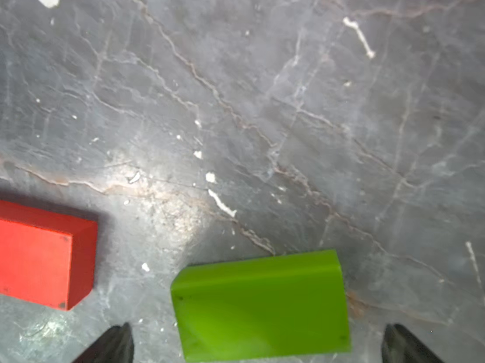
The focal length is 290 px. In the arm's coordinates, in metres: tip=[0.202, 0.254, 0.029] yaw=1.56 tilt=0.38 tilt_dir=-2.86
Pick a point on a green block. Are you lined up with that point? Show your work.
Green block: at (267, 307)
Going straight down, the gripper lands at: (261, 328)
Gap right in the picture ≈ 0.002 m
Gap up in the picture ≈ 0.008 m
Picture right, in the arm's axes = (cos(yaw), sin(yaw)) = (cos(1.56), sin(1.56)) = (0.011, 1.000)
Picture up, in the arm's axes = (-sin(yaw), cos(yaw)) = (-1.000, 0.011)
Move = gap right × picture right + gap up × picture up = 0.002 × (0.011, 1.000) + 0.008 × (-1.000, 0.011) = (-0.008, 0.002) m
Goal = tip + move = (0.202, 0.254) + (-0.008, 0.002) = (0.194, 0.256) m
Length of the move = √((-0.008)² + 0.002²) = 0.008 m
Lined up (within 0.02 m)? 0.008 < 0.02, so yes
